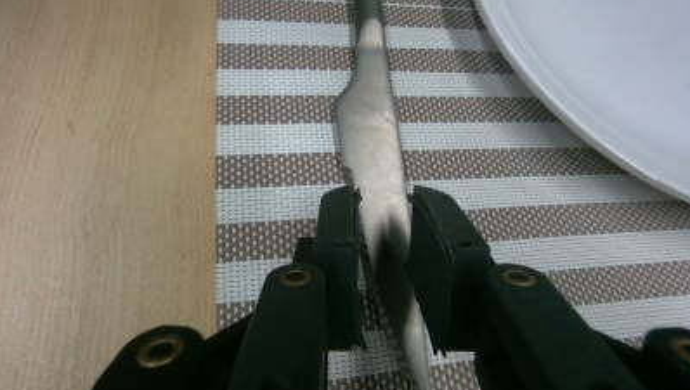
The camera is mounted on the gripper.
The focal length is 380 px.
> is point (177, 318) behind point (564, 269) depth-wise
Nope
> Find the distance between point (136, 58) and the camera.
About 5.1 inches
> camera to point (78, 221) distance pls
About 4.2 inches
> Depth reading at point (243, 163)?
About 4.7 inches
